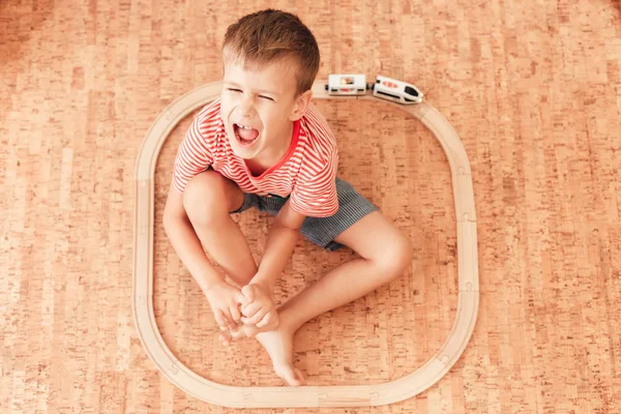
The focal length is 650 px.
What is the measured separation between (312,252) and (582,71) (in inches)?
24.4

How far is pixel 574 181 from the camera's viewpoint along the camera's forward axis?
1.19m

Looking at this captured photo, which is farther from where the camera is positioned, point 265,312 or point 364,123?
point 364,123

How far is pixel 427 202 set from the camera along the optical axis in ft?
3.85

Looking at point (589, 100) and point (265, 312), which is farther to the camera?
point (589, 100)

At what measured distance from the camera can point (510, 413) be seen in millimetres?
1092

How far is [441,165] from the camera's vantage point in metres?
1.19

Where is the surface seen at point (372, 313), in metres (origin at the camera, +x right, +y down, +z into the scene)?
(0.11, 0.18, 1.12)

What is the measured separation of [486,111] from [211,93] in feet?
1.68

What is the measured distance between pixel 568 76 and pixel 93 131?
0.89m

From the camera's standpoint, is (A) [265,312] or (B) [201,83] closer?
(A) [265,312]

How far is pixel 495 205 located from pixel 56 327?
0.80 m

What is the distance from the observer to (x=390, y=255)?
1.06 metres

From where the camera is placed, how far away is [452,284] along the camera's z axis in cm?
114

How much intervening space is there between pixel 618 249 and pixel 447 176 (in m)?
0.33

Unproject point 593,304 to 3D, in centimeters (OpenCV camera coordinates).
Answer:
(49, 17, 113)

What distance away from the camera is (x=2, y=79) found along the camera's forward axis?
1.21m

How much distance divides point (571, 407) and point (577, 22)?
0.72m

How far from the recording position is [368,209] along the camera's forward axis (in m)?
1.07

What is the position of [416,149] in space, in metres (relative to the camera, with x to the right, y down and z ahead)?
(0.20, -0.11, 1.20)

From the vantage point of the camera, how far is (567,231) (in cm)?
117
